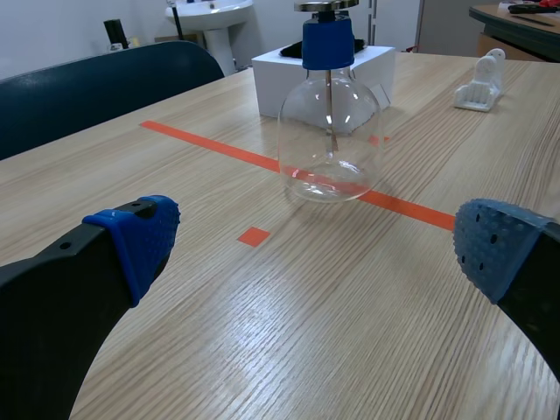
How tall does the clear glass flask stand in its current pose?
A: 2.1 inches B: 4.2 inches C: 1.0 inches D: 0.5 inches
B
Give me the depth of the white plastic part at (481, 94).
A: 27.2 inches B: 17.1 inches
B
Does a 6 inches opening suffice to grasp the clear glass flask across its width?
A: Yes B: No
A
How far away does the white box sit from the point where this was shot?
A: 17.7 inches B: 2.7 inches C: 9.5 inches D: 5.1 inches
A
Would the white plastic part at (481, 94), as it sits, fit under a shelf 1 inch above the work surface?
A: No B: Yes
A
